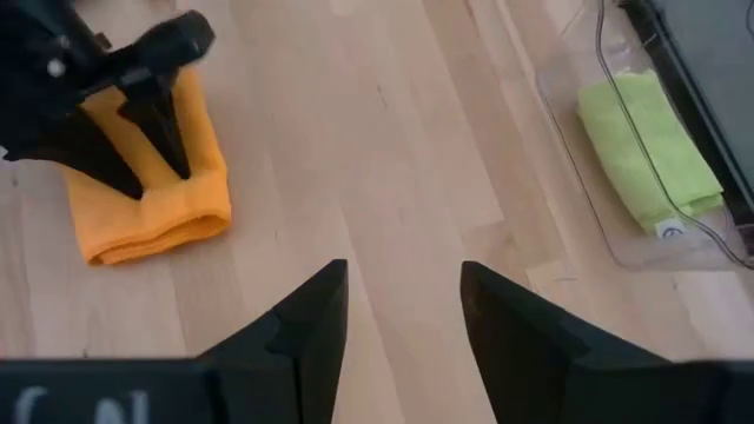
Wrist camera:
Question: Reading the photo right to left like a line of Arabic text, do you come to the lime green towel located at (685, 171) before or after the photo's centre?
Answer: before

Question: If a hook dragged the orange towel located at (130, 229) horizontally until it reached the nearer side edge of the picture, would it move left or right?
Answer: left

